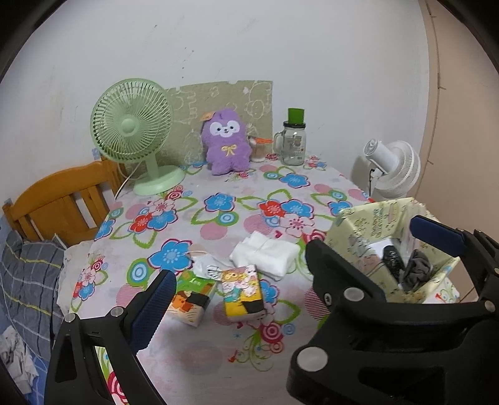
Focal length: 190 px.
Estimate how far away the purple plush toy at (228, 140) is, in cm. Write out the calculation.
Physical size: about 13.3 cm
Edges: (204, 146), (247, 137)
Size in the image = sqrt((247 - 204)^2 + (146 - 137)^2) = 44 px
Depth = focal length * physical size / size in the image = 190 * 13.3 / 44 = 57.4 cm
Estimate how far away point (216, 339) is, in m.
0.200
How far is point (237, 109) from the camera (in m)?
0.580
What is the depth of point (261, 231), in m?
0.354
